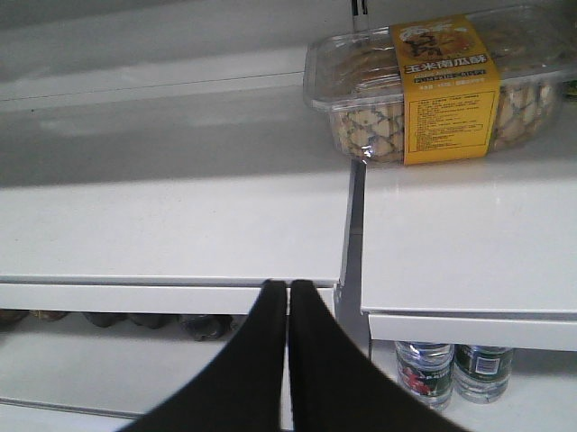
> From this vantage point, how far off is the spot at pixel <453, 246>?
33.5 cm
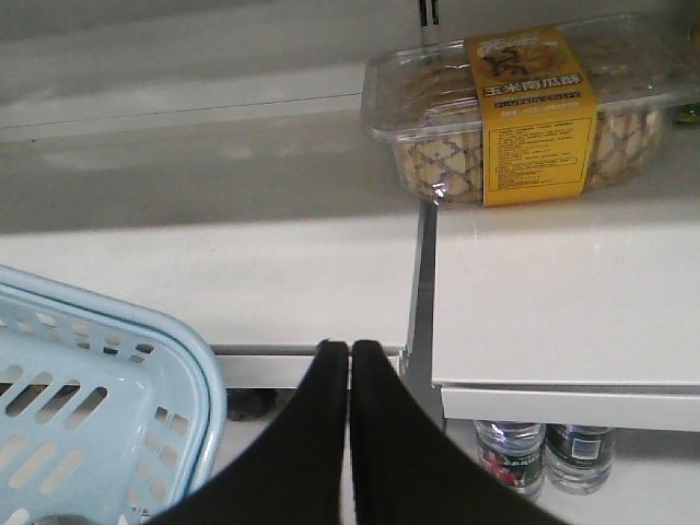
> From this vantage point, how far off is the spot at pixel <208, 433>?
23.5 cm
